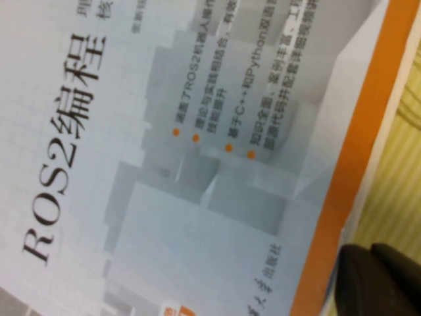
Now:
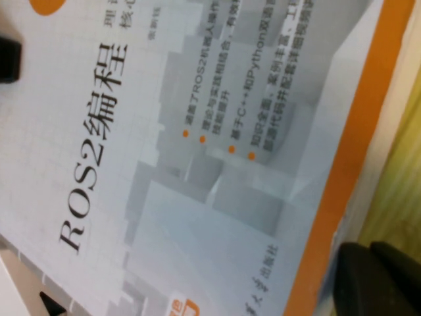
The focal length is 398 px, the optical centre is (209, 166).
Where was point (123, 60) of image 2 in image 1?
[101, 53]
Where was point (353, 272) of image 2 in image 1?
on the gripper
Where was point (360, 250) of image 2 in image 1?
on the gripper
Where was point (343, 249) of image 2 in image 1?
on the gripper
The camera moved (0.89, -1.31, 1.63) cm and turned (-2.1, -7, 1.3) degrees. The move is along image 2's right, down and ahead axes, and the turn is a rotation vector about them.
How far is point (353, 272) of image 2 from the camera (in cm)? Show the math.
In image 1: it moves with the camera, so can't triangulate
Depth ≈ 9.9 cm
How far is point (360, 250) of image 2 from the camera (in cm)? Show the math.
In image 1: it moves with the camera, so can't triangulate
Depth ≈ 10.8 cm
